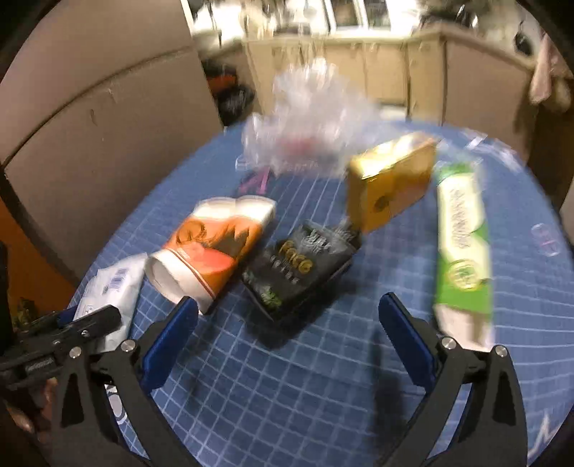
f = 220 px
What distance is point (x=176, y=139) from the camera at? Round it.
18in.
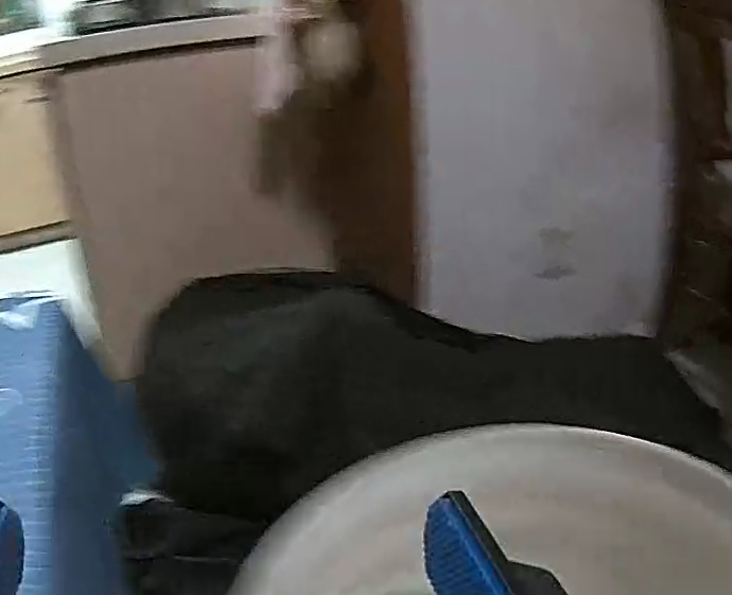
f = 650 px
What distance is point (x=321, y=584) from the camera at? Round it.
10in.
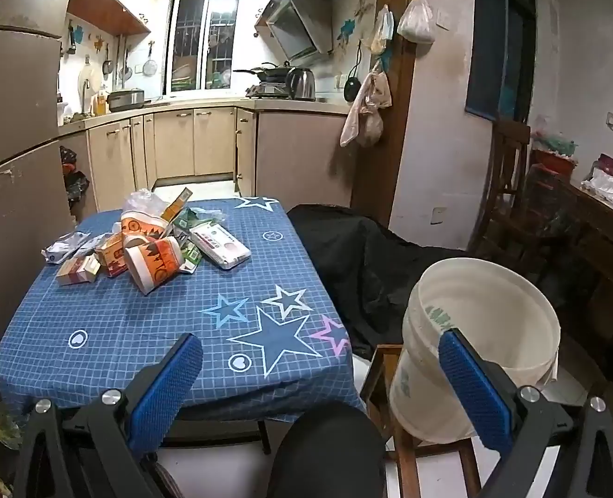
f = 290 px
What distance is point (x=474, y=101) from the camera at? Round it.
43in.
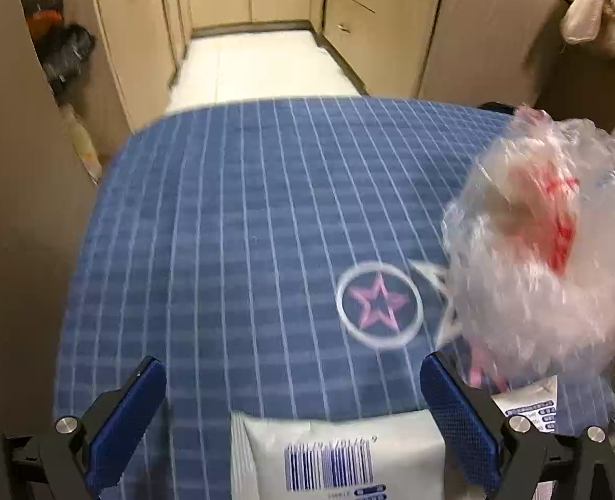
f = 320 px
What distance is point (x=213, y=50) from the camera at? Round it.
62in.
